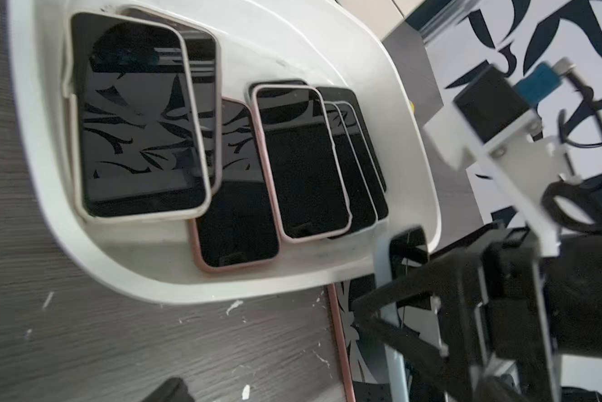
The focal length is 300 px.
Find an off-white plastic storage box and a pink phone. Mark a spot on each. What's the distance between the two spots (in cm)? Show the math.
Off-white plastic storage box: pixel (287, 34), depth ≈ 35.7 cm
Pink phone: pixel (293, 134), depth ≈ 30.4 cm
Offset in the image plane ≈ 12.6 cm
Depth offset = 35.7 − 30.4 = 5.3 cm
Total distance = √(offset in the image plane² + depth offset²) = √(12.6² + 5.3²) = 13.7 cm
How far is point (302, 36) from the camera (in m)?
0.37
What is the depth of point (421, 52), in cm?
76.8
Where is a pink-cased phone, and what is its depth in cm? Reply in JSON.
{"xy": [260, 87], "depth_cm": 29.7}
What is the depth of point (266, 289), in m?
0.18
